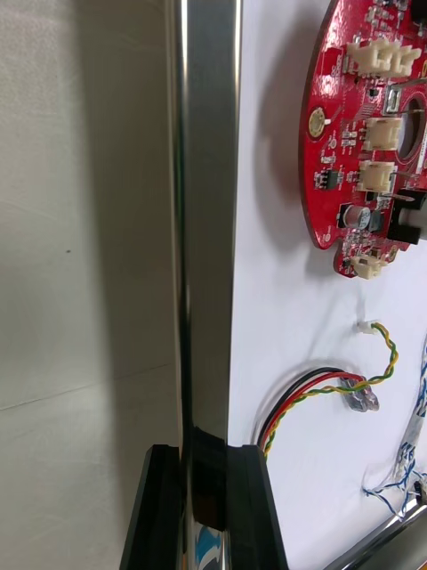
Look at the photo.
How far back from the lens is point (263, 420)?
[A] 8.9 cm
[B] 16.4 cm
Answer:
B
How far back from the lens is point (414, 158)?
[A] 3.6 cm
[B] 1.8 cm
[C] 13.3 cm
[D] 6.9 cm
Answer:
C
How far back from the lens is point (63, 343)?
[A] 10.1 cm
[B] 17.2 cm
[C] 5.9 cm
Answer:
A
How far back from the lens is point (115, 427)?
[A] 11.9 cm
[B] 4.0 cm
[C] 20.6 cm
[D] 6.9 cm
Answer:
A
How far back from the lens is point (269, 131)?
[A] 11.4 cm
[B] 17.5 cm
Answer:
A
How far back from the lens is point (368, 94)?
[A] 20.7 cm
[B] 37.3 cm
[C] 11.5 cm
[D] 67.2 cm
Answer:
C
